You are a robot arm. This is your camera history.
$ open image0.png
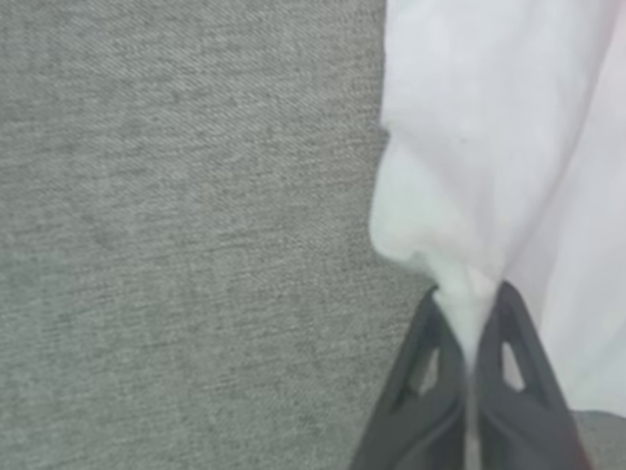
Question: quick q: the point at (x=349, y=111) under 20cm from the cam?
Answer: yes

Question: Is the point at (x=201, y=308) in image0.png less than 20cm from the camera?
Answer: yes

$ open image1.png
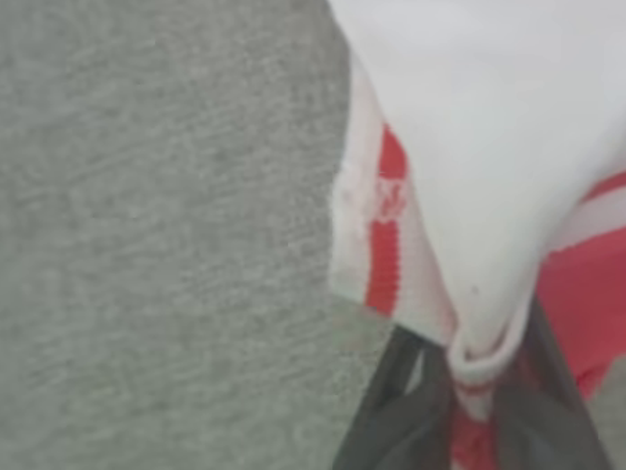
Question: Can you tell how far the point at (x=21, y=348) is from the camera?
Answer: 15.1cm

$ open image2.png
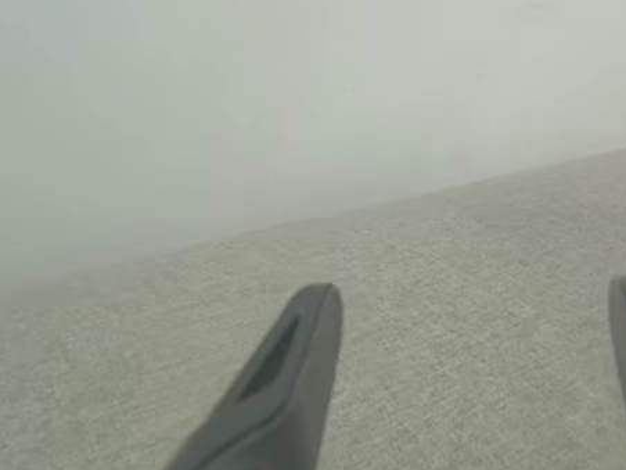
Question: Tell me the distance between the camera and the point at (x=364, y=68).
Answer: 52.6cm

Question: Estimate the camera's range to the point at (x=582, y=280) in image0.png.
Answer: 14.6cm

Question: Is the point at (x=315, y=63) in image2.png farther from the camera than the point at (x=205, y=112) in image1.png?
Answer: yes

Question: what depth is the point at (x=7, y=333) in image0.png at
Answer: 16.1cm

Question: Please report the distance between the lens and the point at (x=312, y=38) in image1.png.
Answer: 14.6cm

